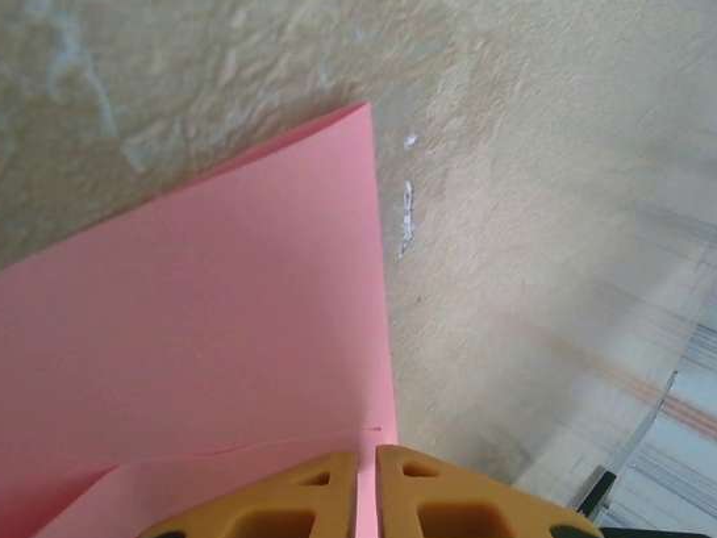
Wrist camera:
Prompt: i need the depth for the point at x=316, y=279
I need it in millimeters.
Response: 69 mm

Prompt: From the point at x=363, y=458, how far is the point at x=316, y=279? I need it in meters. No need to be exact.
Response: 0.05 m

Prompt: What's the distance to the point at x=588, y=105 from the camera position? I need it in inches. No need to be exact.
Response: 4 in

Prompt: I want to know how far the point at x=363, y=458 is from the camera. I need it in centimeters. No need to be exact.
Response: 10 cm

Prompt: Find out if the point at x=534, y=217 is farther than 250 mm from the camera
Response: no

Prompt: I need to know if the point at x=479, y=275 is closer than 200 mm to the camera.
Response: yes

